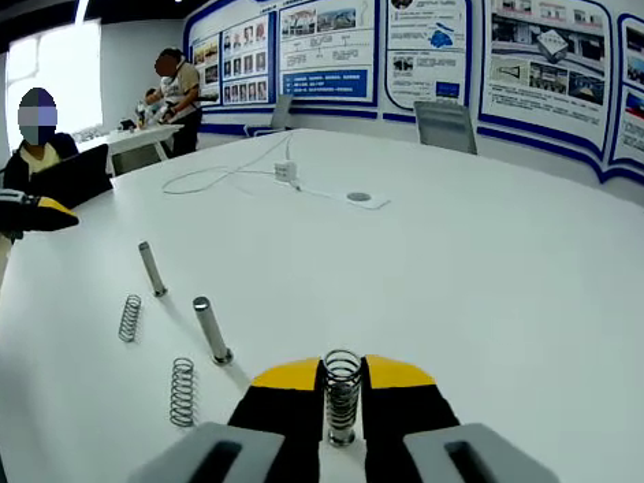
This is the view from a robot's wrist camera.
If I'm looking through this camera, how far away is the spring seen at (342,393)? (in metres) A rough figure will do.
0.11
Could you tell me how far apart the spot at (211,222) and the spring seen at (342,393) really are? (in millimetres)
361
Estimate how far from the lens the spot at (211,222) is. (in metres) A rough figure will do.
0.41
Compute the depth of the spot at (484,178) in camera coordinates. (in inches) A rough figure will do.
23
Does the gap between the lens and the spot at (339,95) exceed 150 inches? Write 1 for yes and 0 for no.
0
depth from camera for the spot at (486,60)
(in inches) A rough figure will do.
57
